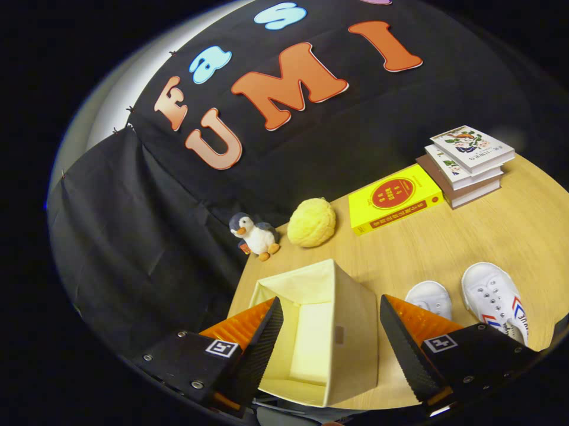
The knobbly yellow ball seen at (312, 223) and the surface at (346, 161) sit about 353 mm from each other.
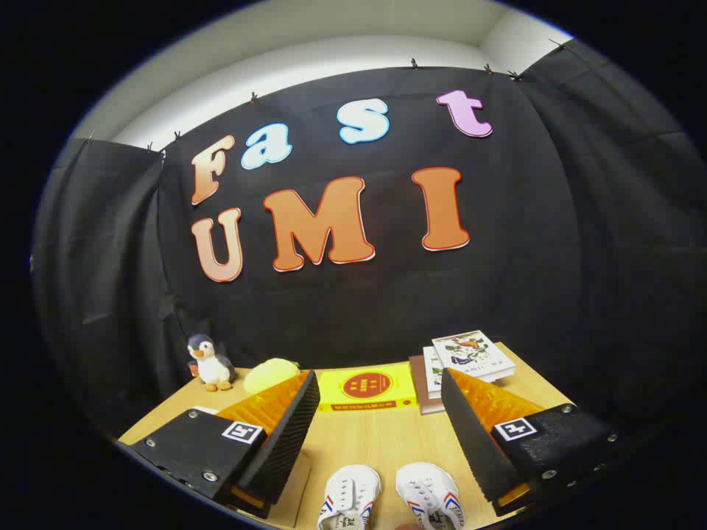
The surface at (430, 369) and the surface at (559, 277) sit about 637 mm from each other.
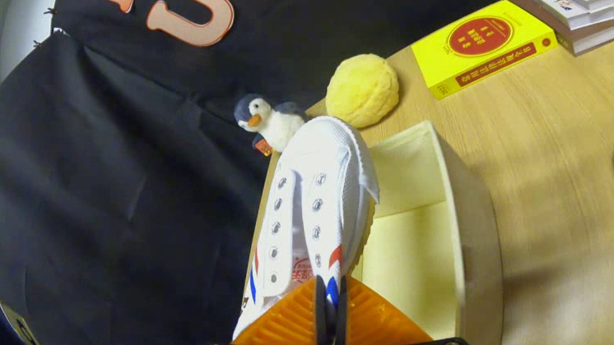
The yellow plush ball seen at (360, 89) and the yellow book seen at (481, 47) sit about 246 mm from each other.
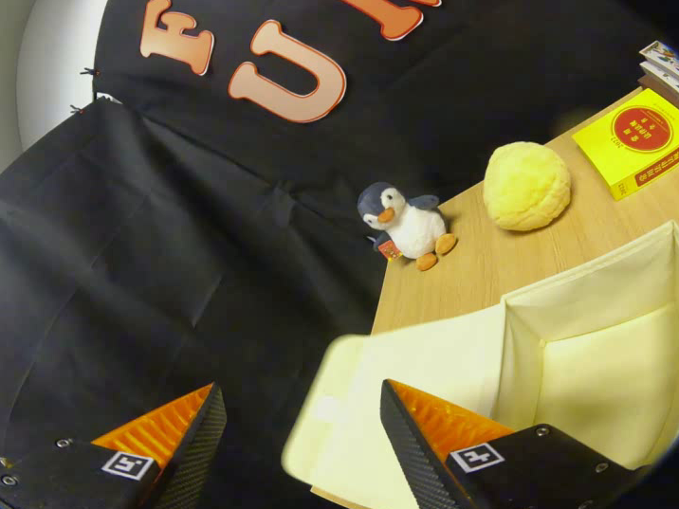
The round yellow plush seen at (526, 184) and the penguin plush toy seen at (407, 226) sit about 290 mm from each other.
